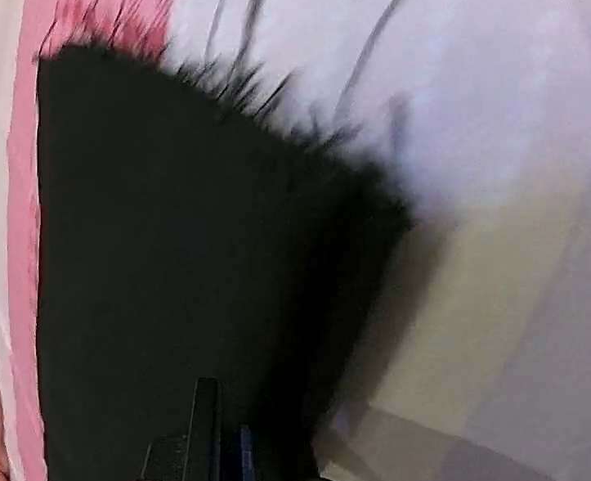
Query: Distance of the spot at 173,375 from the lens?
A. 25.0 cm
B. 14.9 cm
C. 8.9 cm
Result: B
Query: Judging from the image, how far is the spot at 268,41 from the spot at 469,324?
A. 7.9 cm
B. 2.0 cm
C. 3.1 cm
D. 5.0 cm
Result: A
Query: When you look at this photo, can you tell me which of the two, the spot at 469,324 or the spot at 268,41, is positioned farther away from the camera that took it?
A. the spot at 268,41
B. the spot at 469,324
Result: A
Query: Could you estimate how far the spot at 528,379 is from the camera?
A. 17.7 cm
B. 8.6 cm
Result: B
